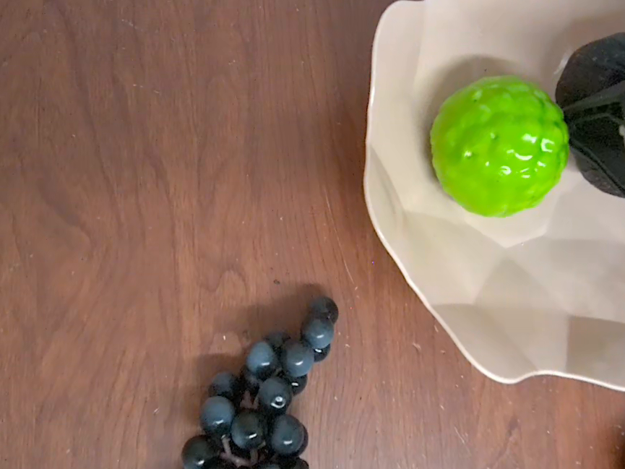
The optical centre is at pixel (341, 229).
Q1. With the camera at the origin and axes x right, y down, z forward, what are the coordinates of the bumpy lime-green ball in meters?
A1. 0.094, -0.052, 0.274

